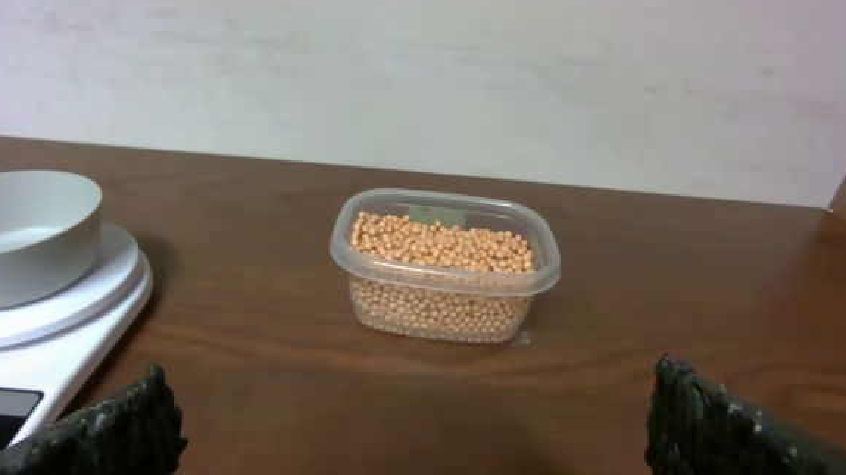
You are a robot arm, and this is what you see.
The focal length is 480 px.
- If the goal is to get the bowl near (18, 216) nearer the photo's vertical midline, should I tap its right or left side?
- left
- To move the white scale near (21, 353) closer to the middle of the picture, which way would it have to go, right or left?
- right
